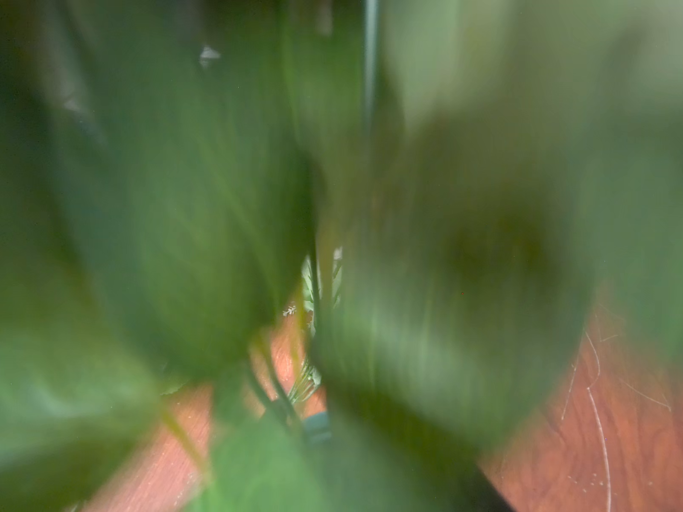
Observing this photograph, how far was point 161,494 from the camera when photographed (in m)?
0.283

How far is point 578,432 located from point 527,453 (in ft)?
0.174

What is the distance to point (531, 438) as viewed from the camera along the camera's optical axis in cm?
26.8

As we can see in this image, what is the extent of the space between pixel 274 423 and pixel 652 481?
1.162ft

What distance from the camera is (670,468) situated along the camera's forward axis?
0.799 ft

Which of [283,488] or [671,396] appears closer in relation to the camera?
[283,488]

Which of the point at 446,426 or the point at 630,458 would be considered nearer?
the point at 446,426

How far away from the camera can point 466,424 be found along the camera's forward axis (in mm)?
146

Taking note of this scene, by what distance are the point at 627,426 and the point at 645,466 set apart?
0.029 meters

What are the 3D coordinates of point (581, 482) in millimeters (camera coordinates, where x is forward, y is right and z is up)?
(247, 209, -184)

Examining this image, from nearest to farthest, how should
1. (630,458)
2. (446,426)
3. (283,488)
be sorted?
1. (446,426)
2. (283,488)
3. (630,458)

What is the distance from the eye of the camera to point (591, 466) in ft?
0.825

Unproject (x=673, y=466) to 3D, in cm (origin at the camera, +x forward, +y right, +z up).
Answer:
(24.4, 28.9, -17.0)

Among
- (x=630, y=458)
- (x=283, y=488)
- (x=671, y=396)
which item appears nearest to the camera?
(x=283, y=488)

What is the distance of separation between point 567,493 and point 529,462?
0.031 metres

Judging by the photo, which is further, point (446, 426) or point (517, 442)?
point (517, 442)

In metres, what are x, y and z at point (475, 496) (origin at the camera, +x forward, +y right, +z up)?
(0.064, 0.030, -0.050)

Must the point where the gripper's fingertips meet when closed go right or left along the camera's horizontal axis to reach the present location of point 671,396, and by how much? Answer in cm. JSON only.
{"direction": "right", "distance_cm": 31.9}

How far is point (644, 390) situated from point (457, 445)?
1.143ft

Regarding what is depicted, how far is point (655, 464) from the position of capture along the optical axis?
24.6cm

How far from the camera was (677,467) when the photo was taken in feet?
0.798

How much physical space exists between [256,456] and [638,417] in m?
0.373

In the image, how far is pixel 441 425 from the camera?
84 millimetres

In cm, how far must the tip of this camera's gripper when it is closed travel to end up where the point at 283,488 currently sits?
7.0

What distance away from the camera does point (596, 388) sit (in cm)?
28.4

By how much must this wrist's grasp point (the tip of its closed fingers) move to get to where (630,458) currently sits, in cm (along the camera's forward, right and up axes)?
(15.5, 25.5, -12.0)
